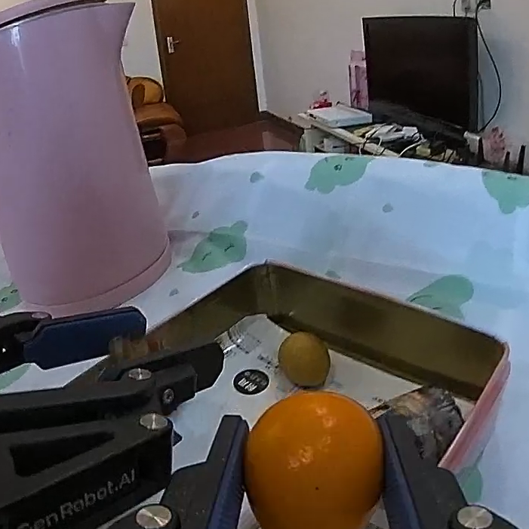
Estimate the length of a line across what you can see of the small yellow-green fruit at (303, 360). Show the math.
True span ≈ 2.7 cm
Endpoints: (278, 360), (330, 360)
Apparent span = 330 − 278 = 52 px
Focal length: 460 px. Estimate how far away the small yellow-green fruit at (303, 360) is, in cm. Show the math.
Depth = focal length × true span / apparent span = 460 × 2.7 / 52 = 23.9 cm
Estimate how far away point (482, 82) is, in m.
1.54
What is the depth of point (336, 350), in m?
0.26
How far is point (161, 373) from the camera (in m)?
0.14
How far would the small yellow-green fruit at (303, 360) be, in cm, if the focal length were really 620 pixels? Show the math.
Depth = focal length × true span / apparent span = 620 × 2.7 / 52 = 32.2 cm
